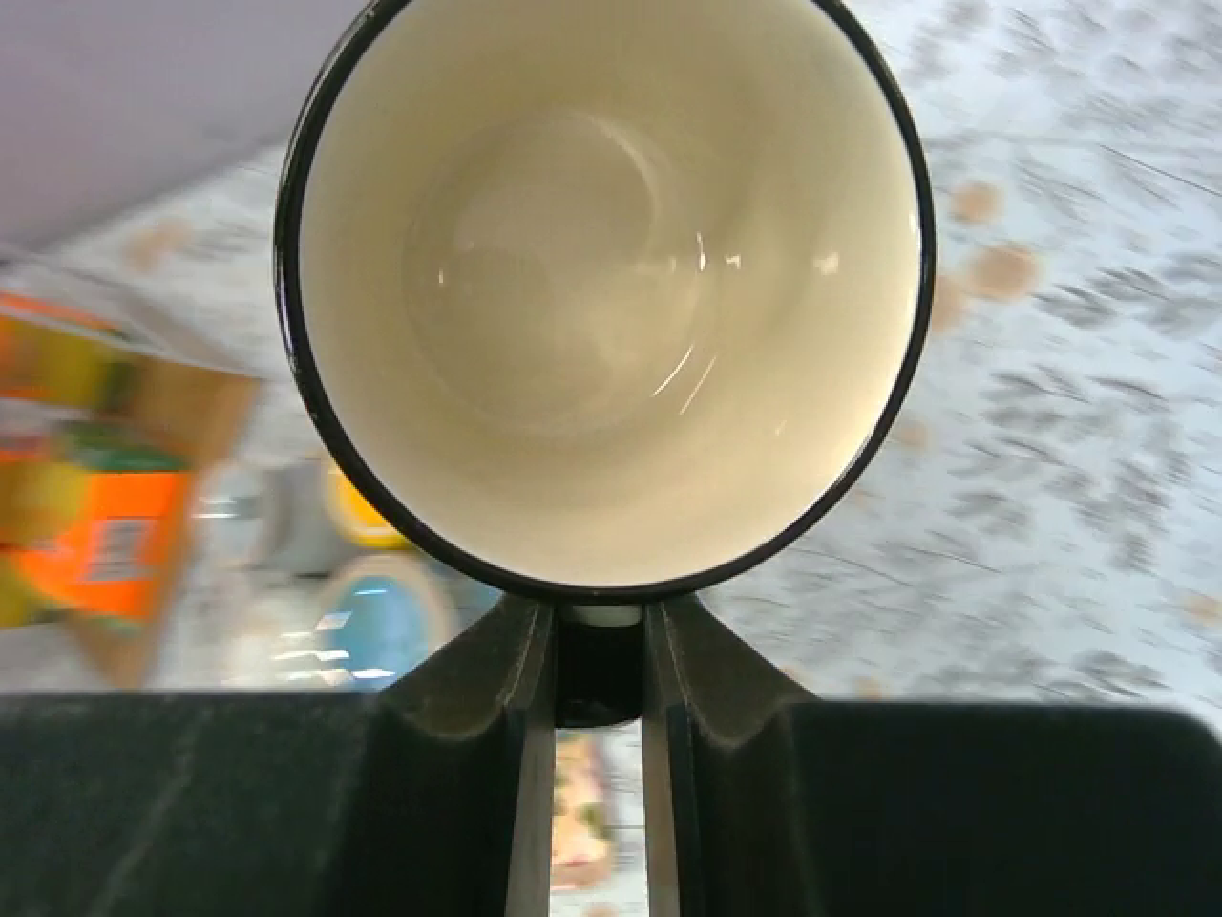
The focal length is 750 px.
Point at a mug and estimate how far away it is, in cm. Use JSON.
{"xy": [604, 247], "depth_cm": 12.3}
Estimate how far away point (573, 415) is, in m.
0.13
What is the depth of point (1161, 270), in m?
0.34
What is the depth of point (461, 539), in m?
0.10
